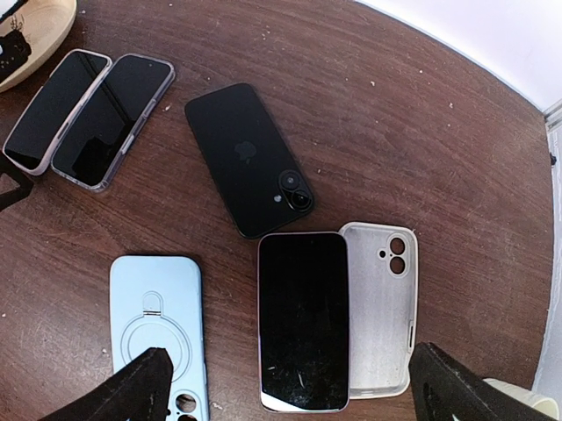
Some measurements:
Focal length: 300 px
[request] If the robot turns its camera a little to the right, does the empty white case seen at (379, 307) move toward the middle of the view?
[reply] Yes
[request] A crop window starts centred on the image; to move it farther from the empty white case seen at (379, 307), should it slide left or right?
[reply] Left
